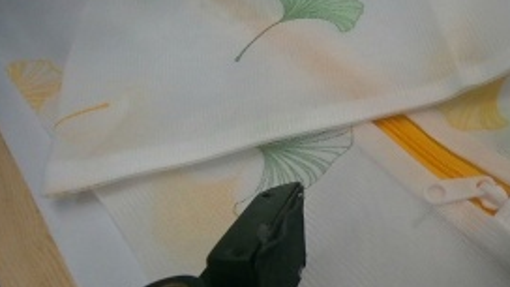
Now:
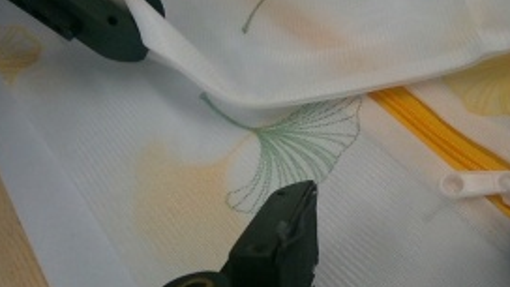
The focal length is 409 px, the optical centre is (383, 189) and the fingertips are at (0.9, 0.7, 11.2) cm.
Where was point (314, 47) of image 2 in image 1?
[305, 78]
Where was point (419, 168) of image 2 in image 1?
[406, 177]
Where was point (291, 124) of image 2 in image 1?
[292, 140]
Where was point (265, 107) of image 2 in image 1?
[267, 128]
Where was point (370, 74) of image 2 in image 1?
[359, 102]
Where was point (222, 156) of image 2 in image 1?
[231, 171]
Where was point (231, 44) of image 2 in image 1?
[232, 74]
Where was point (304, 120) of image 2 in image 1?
[304, 137]
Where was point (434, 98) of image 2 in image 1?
[420, 115]
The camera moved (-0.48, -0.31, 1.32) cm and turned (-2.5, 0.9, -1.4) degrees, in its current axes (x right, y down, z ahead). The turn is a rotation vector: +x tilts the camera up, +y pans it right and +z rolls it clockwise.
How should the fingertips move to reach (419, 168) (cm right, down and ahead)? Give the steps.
Match in image 1: (406, 177)
Lens distortion: small
Without the rotation = (406, 177) rotated by (2.5, -0.9, 1.4) degrees = (400, 160)
Parallax in x = 400 − 419 = -19 px
Pixels from centre = 400 − 383 = 17 px
Depth = (focal length × move right − pixels from centre × move ahead) ÷ parallax = (409 × (-0.48) − 17 × 1.32) ÷ (-19) = (-196.32 − 22.44) ÷ (-19) = -218.76 ÷ (-19) = 11.5 cm
Right of the camera = (x − centre x) × depth ÷ focal length = (419 − 383) × 11.5 ÷ 409 = 1.0 cm
Down from the camera = (y − centre y) × depth ÷ focal length = (168 − 189) × 11.5 ÷ 409 = -0.6 cm
From the fingertips = (right, down, depth) − fingertips = (1.0, -0.6, 11.5) − (0.9, 0.7, 11.2) = (0.1, -1.3, 0.3) cm
Is that point where the fingertips would close? maybe
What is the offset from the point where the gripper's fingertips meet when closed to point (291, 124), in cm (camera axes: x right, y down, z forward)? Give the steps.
Match in image 1: (292, 140)
Lens distortion: small
Without the rotation = (292, 140) rotated by (2.5, -0.9, 1.4) degrees = (286, 119)
Parallax in x = 286 − 291 = -5 px, too small to triangulate
Depth ≈ 13.4 cm
Right of the camera = (x − centre x) × depth ÷ focal length = (291 − 383) × 13.4 ÷ 409 = -3.0 cm
Down from the camera = (y − centre y) × depth ÷ focal length = (124 − 189) × 13.4 ÷ 409 = -2.1 cm
From the fingertips = (right, down, depth) − fingertips = (-3.0, -2.1, 13.4) − (0.9, 0.7, 11.2) = (-3.9, -2.8, 2.2) cm
Is that point where the fingertips would close? no
